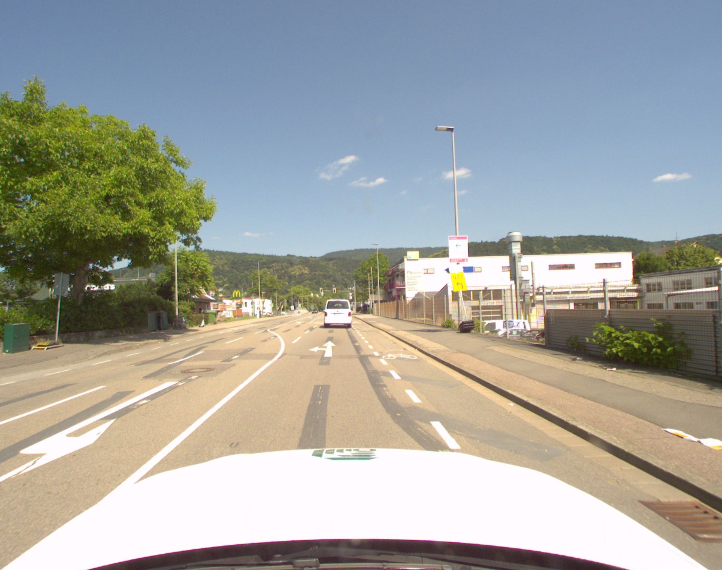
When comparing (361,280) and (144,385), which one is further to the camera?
(361,280)

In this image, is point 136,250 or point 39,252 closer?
point 39,252

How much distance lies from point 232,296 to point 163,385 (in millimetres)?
54482

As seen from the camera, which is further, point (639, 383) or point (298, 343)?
point (298, 343)

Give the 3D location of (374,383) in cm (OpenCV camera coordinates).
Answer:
(26, 200, 808)

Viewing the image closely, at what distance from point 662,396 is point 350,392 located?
465cm

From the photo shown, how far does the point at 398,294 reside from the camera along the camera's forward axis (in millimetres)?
73158

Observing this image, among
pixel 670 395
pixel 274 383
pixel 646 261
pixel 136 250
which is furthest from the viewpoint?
pixel 646 261

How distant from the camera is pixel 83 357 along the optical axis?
14490 millimetres

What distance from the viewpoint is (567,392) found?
647 centimetres

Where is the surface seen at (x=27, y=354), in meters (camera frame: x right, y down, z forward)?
(-12.88, 2.66, 14.41)

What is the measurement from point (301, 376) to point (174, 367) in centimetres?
430

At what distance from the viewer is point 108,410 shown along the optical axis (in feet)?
19.6

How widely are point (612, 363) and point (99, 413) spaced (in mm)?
9533

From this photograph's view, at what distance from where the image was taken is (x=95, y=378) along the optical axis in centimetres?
967

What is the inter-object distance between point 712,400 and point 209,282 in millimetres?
36047

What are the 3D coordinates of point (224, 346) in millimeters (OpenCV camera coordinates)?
(-6054, 2647, 16950)

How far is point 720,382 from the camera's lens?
617 cm

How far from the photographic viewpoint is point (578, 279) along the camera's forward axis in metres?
66.5

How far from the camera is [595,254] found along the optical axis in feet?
219

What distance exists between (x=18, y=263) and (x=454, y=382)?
23.3m

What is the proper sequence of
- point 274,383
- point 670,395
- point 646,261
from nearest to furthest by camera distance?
point 670,395
point 274,383
point 646,261

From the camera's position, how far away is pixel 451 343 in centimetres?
1416
